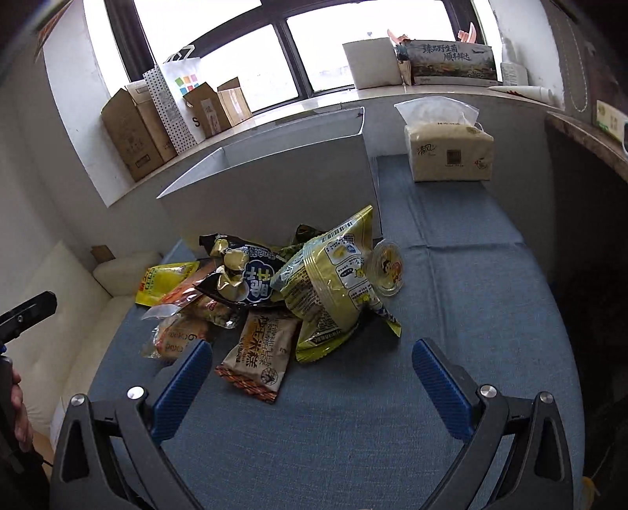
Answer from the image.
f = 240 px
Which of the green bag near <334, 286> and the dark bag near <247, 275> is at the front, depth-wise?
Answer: The green bag
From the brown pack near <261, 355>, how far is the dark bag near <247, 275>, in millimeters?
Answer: Approx. 73 mm
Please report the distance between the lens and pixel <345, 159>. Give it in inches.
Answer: Approx. 8.0 in
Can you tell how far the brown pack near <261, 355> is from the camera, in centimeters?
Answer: Approx. 18.1 cm
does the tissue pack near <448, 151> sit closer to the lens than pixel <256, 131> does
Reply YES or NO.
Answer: YES
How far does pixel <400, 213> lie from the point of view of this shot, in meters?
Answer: Approx. 0.284 m
